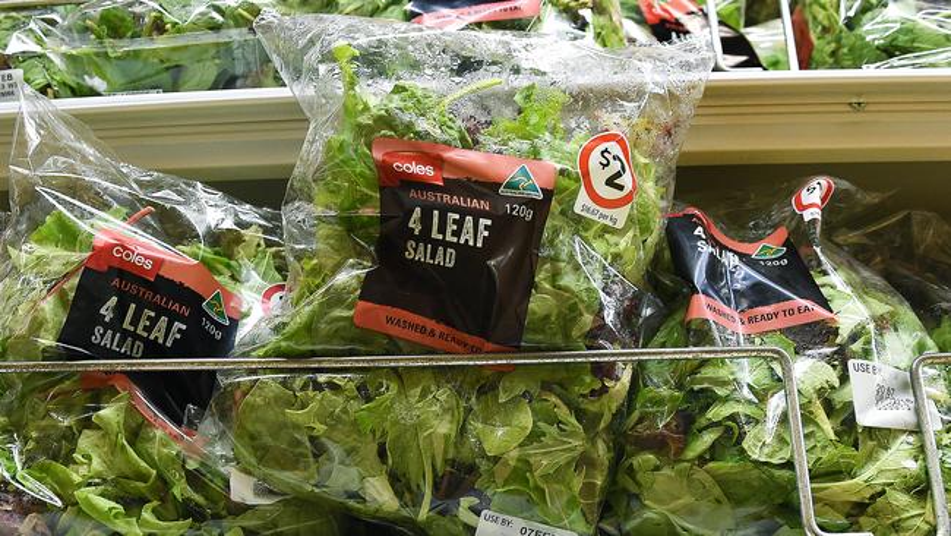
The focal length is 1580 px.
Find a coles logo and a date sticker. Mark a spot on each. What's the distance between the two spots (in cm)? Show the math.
Coles logo: at (410, 167), depth ≈ 84.0 cm
Date sticker: at (884, 397), depth ≈ 86.0 cm
Difference across the image ≈ 28.5 cm
Depth difference = 86.0 - 84.0 = 2.0 cm
Straight-line distance = √(difference across the image² + depth difference²) = √(28.5² + 2.0²) = 28.6 cm
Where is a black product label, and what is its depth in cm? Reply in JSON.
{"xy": [455, 245], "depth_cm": 83.6}
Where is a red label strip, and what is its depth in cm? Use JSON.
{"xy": [420, 330], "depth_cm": 84.3}
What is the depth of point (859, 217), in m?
1.027
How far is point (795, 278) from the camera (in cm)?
90.8
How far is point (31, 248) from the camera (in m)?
0.945
